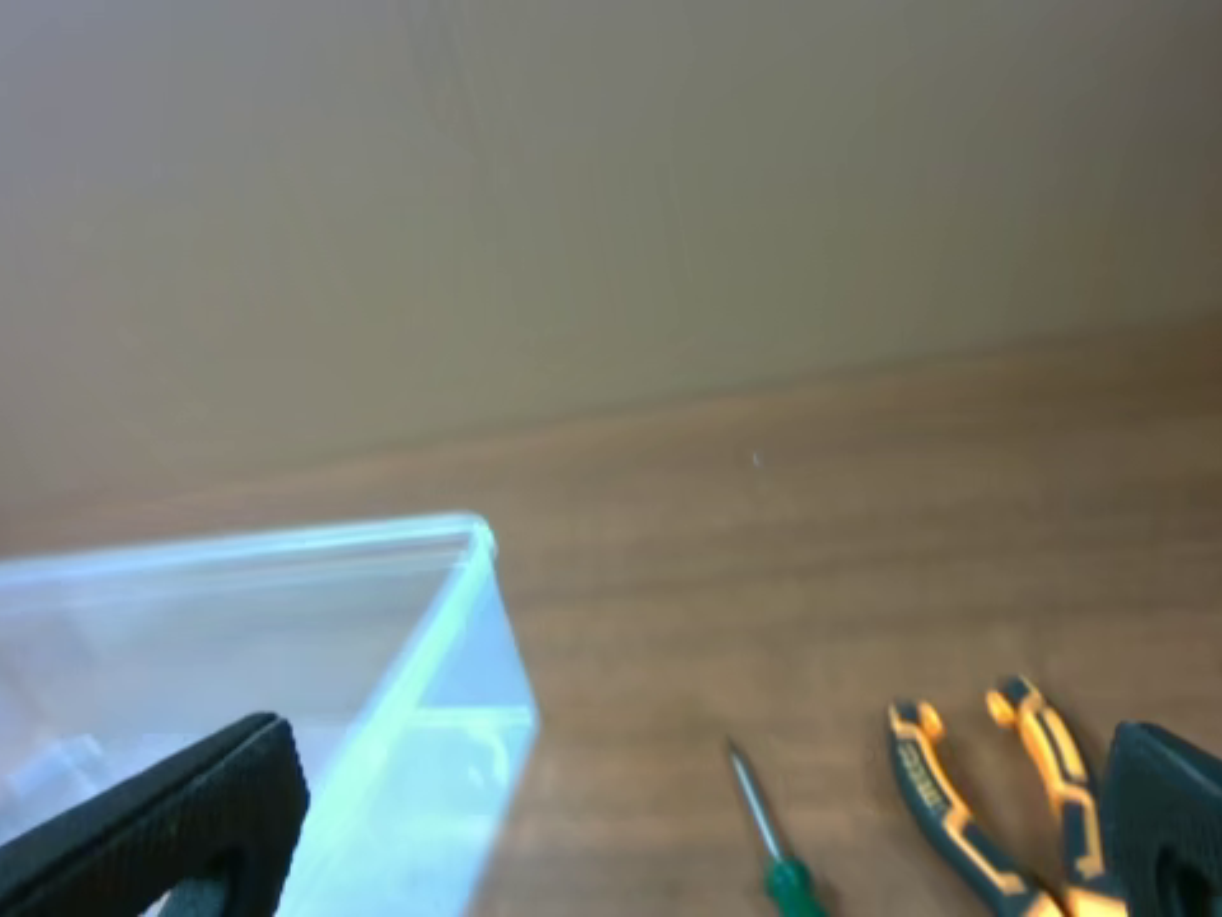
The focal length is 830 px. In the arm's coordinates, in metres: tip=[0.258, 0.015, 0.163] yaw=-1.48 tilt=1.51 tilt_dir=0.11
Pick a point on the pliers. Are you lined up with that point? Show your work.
Pliers: at (1027, 704)
Spot straight below the gripper: below the picture
Gap right in the picture ≈ 0.080 m
Gap up in the picture ≈ 0.150 m
Picture right, in the arm's axes = (cos(yaw), sin(yaw)) = (cos(-1.48), sin(-1.48)) = (0.091, -0.996)
Picture up, in the arm's axes = (-sin(yaw), cos(yaw)) = (0.996, 0.091)
Move = gap right × picture right + gap up × picture up = 0.080 × (0.091, -0.996) + 0.150 × (0.996, 0.091) = (0.157, -0.066) m
Goal = tip + move = (0.258, 0.015) + (0.157, -0.066) = (0.415, -0.051) m
Length of the move = √(0.157² + (-0.066)²) = 0.170 m
Lined up (within 0.02 m)? 0.170 ≥ 0.02, so no
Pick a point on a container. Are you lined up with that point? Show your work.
Container: at (82, 658)
Spot straight below the gripper: below the picture
Gap right in the picture ≈ -0.342 m
Gap up in the picture ≈ 0.236 m
Picture right, in the arm's axes = (cos(yaw), sin(yaw)) = (cos(-1.48), sin(-1.48)) = (0.091, -0.996)
Picture up, in the arm's axes = (-sin(yaw), cos(yaw)) = (0.996, 0.091)
Move = gap right × picture right + gap up × picture up = -0.342 × (0.091, -0.996) + 0.236 × (0.996, 0.091) = (0.204, 0.362) m
Goal = tip + move = (0.258, 0.015) + (0.204, 0.362) = (0.462, 0.377) m
Length of the move = √(0.204² + 0.362²) = 0.416 m
Lined up (within 0.02 m)? 0.416 ≥ 0.02, so no
